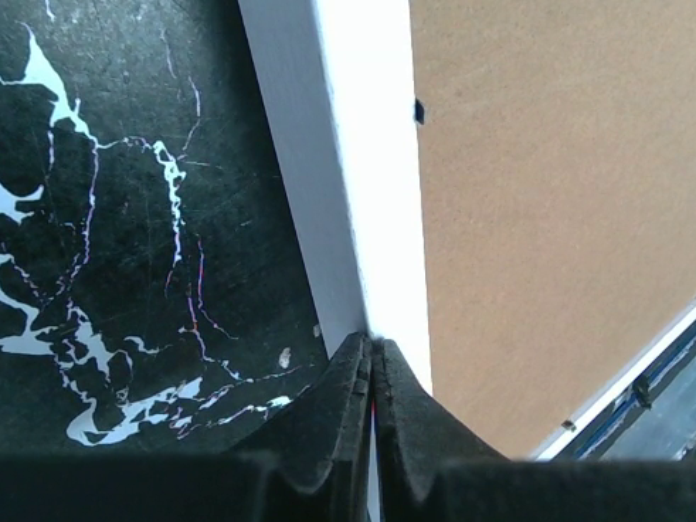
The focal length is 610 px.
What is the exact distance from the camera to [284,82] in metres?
0.112

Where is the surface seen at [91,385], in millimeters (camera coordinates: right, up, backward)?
(-54, -26, -131)

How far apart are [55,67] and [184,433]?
96 millimetres

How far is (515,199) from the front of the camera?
195 mm

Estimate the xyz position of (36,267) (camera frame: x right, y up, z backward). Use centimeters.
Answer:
(-5.5, -0.1, -11.1)

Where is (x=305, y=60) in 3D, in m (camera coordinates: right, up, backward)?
(-0.007, 0.033, -0.103)

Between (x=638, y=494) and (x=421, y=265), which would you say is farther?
(x=421, y=265)

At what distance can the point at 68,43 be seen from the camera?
9.6 cm

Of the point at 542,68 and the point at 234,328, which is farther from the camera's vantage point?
the point at 542,68

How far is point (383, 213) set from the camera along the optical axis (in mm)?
127

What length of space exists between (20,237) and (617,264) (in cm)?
25.6

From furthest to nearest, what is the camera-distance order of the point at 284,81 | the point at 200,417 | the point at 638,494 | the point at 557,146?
the point at 557,146
the point at 200,417
the point at 284,81
the point at 638,494

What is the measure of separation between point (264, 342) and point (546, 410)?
0.205 metres

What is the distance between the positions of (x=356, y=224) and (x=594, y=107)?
119mm

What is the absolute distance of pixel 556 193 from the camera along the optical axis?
0.211m

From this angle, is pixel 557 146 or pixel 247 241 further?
pixel 557 146

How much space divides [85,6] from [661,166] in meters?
0.244

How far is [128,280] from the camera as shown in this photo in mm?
124

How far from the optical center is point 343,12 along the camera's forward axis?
9.8cm

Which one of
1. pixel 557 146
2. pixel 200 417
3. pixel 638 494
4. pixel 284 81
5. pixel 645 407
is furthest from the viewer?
pixel 645 407

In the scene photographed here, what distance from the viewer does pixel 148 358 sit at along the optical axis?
5.41 inches

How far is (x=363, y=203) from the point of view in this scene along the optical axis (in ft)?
0.400
